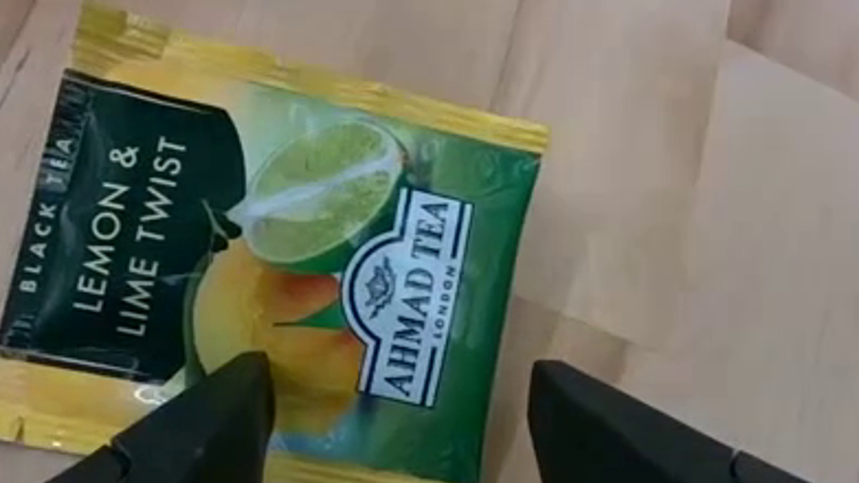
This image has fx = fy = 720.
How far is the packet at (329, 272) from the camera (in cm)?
10.7
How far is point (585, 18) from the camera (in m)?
0.134
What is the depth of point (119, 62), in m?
0.108
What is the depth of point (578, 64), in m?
0.132
